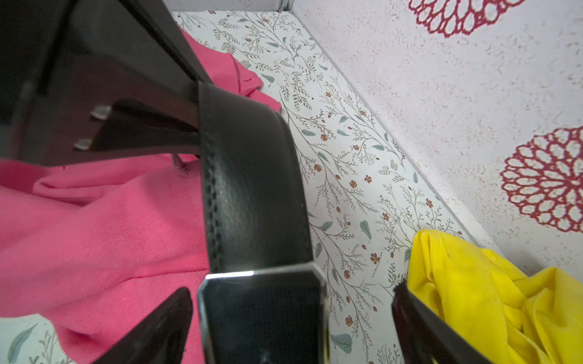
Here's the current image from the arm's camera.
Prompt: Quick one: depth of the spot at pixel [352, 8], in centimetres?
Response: Approximately 51 centimetres

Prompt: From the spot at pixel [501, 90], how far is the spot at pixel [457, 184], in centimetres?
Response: Approximately 19 centimetres

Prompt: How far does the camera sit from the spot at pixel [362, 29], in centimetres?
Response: Approximately 51 centimetres

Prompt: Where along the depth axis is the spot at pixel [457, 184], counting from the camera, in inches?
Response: Approximately 19 inches

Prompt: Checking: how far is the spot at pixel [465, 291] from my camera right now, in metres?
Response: Approximately 0.31 metres

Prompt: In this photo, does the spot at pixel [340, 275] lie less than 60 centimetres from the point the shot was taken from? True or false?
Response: True

